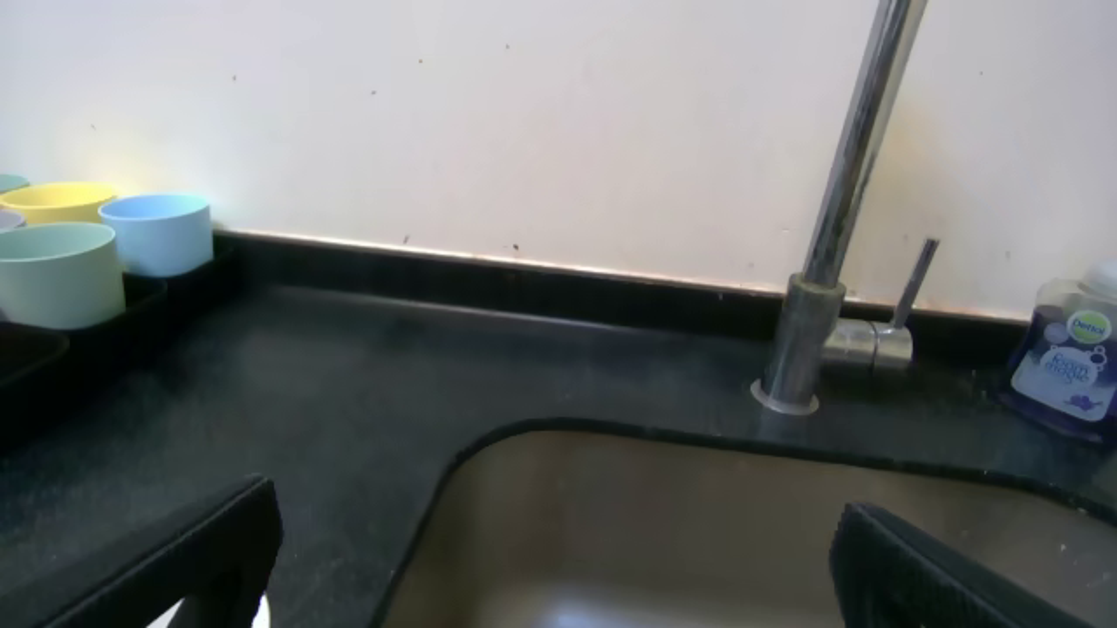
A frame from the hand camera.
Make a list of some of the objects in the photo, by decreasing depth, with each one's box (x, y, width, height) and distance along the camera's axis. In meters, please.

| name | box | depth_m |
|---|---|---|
| yellow cup | [0, 183, 115, 42] | 0.477 |
| light blue cup | [98, 194, 115, 83] | 0.449 |
| soap bottle | [1002, 260, 115, 183] | 0.391 |
| sink basin | [380, 431, 737, 197] | 0.388 |
| white object | [1082, 258, 35, 42] | 0.387 |
| silver faucet | [752, 0, 187, 415] | 0.379 |
| light green cup | [0, 223, 126, 107] | 0.365 |
| black tray | [0, 242, 241, 208] | 0.334 |

